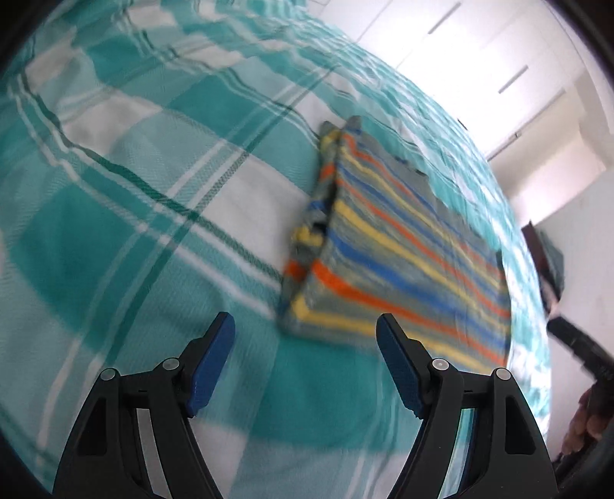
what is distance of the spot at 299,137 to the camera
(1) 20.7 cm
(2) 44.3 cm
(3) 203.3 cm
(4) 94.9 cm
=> 1
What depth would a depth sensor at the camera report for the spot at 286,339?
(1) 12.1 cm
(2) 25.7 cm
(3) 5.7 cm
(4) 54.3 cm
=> 1
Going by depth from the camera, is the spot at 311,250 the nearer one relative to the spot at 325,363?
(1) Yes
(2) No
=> 2
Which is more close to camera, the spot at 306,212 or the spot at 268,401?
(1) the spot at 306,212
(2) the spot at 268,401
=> 2
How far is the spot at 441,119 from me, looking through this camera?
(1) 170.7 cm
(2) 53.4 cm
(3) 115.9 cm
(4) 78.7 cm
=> 4
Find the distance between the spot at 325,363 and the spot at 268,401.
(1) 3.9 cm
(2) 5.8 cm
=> 1
